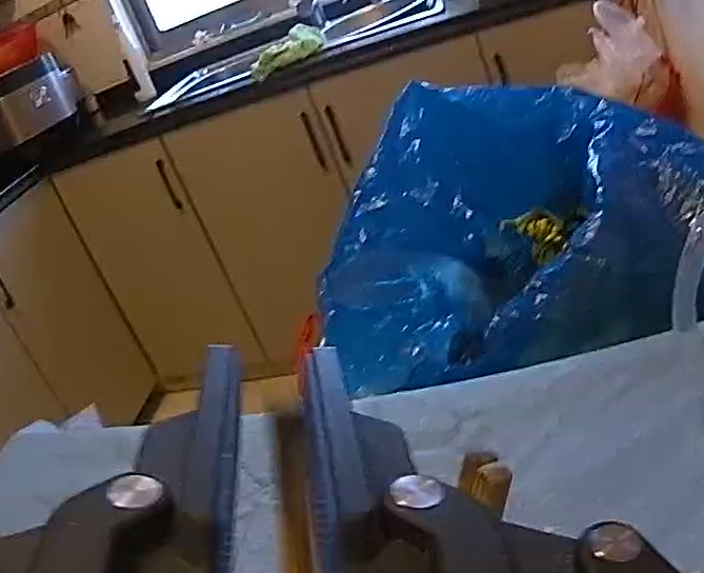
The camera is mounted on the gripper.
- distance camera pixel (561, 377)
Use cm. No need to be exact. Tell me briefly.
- Close to 42 cm.
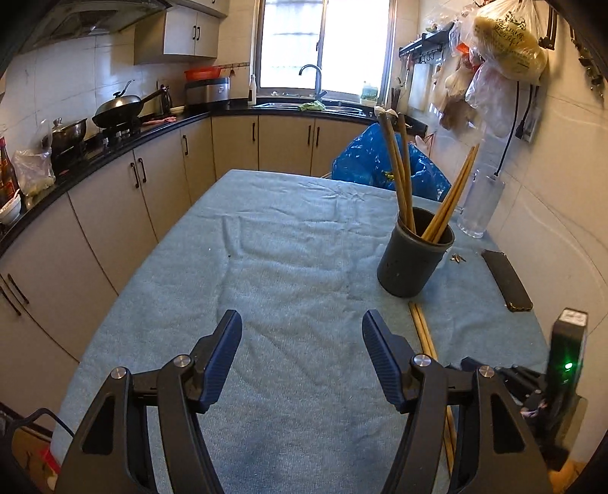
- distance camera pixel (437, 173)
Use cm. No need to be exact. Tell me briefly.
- Close to 70 cm.
